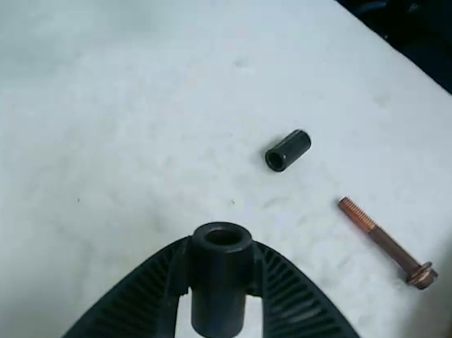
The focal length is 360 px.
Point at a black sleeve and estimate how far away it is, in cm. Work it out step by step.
Pixel: (221, 283)
Edges: (188, 281), (252, 281)
Span in pixels = 252 - 188 = 64 px
Real span ≈ 2.2 cm
Depth = focal length × real span / span in pixels = 360 × 2.2 / 64 = 12.4 cm
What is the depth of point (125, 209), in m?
0.203
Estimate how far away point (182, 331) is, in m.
0.179
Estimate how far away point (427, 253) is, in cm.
25.9
